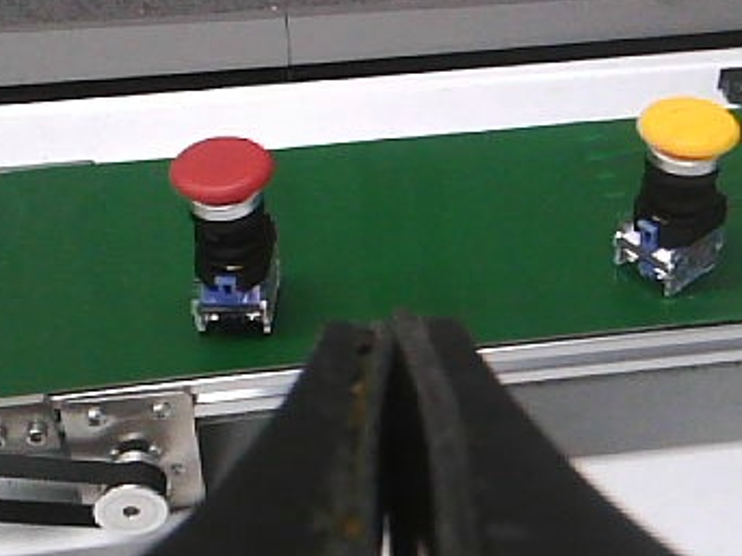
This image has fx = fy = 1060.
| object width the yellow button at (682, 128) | 3.7 centimeters. |
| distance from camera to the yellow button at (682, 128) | 41.4 centimeters. |
